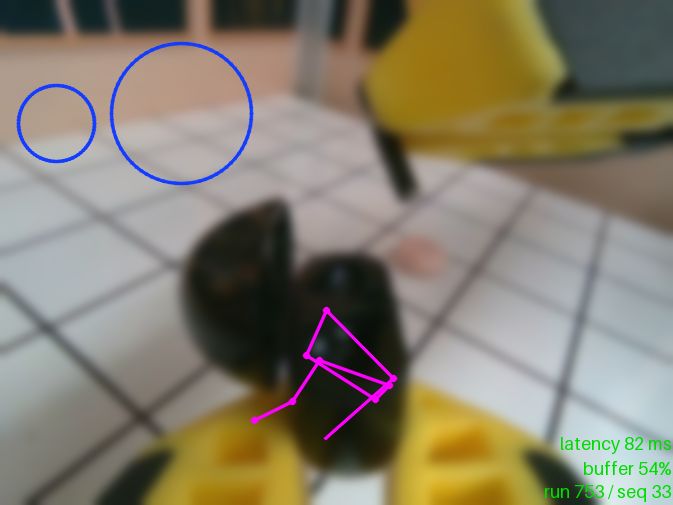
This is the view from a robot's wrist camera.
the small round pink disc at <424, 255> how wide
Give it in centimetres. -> Approximately 4.7 cm.
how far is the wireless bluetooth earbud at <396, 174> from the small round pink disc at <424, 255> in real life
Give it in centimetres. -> Approximately 29.2 cm.
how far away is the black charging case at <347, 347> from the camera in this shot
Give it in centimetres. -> Approximately 7.2 cm.
